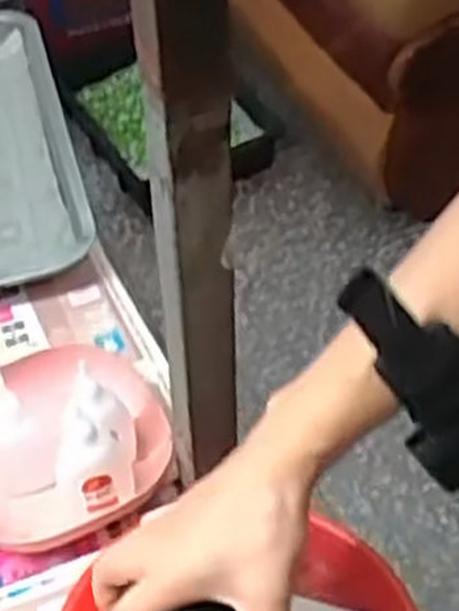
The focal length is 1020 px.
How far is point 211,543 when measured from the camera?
44.9cm

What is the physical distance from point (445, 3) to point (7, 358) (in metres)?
1.159

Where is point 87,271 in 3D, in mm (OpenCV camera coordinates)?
(-111, -26, 791)

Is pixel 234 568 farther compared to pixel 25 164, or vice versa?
pixel 25 164

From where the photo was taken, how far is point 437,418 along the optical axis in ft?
1.496

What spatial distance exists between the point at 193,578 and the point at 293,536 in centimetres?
5.0

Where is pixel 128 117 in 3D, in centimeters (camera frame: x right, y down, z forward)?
(-22.5, -41.0, 226.9)

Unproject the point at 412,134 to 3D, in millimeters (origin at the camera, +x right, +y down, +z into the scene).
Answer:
(335, -312, 1942)

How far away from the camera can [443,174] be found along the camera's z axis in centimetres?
208.0

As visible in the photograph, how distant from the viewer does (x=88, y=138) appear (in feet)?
7.393

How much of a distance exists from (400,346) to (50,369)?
1.041 feet

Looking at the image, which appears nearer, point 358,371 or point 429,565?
point 358,371

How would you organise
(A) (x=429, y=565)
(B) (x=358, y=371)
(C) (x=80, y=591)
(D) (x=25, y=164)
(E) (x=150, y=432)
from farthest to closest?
(A) (x=429, y=565) → (D) (x=25, y=164) → (E) (x=150, y=432) → (C) (x=80, y=591) → (B) (x=358, y=371)

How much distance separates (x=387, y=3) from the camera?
1.665 metres

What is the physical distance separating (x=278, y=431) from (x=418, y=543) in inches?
43.54

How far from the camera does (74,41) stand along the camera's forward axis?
229.9 cm

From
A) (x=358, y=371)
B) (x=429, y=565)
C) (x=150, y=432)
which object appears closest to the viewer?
(x=358, y=371)

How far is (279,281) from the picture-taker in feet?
6.295

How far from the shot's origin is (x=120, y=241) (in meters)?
2.030

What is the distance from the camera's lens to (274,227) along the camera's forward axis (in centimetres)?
202.4

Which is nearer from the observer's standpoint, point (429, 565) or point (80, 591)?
point (80, 591)

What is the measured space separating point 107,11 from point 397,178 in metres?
0.733

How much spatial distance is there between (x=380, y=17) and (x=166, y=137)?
1.320 meters
